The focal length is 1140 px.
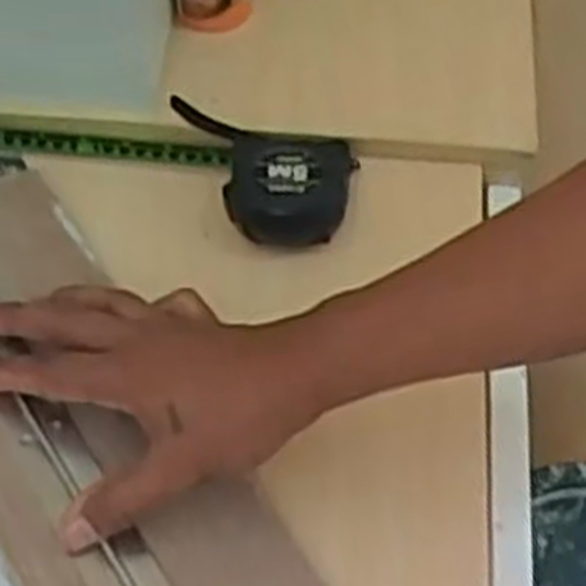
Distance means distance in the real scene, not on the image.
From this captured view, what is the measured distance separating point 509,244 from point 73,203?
0.32m

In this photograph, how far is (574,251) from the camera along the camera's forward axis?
0.43m

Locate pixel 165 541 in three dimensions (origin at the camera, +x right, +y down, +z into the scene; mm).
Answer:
(-59, 114, 544)

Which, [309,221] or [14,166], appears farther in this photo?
[14,166]

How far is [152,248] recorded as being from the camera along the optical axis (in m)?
0.66

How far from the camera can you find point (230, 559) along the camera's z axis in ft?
1.80

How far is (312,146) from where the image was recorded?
0.66m

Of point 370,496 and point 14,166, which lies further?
point 14,166

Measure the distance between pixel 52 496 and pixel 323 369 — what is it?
14.5 cm

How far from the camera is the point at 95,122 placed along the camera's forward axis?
71.3cm

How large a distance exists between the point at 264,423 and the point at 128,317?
0.359 feet

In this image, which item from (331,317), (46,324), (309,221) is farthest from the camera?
(309,221)

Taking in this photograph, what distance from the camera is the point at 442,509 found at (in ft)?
1.92

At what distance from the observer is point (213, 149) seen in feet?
2.24

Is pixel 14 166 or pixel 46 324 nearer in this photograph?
pixel 46 324

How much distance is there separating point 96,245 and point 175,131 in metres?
0.10

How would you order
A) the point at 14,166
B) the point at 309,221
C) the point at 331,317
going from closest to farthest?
the point at 331,317 → the point at 309,221 → the point at 14,166

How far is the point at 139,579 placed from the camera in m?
0.53

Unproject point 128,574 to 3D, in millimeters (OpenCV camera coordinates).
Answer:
(-74, 126, 533)

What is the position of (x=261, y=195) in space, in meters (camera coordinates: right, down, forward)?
(-0.018, -0.055, 0.646)

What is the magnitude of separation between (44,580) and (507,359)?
22.9 cm

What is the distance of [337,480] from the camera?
0.59 m
